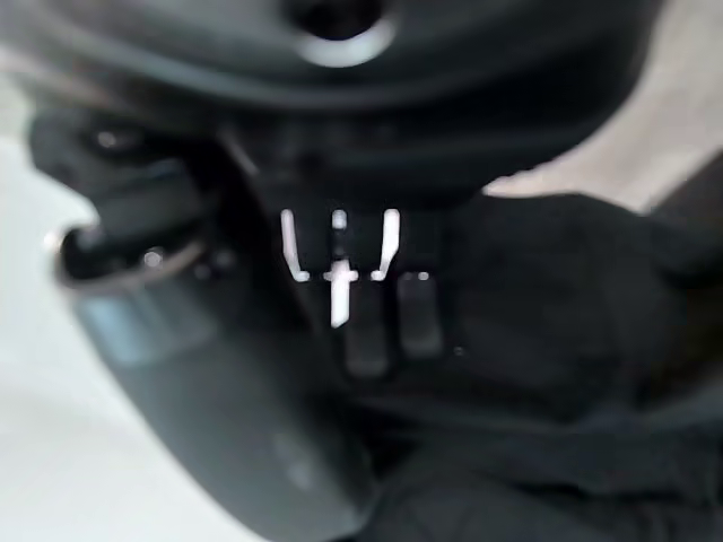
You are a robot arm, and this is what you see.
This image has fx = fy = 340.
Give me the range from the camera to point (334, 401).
It's about 0.075 metres away.

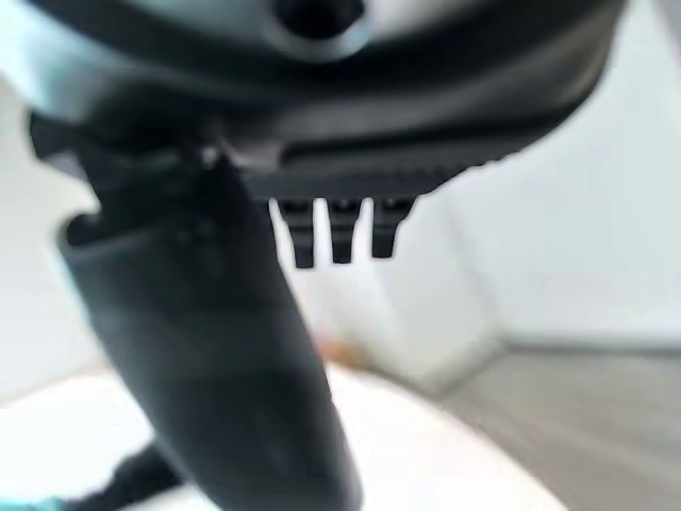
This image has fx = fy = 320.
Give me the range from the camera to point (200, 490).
It's about 0.065 metres away.

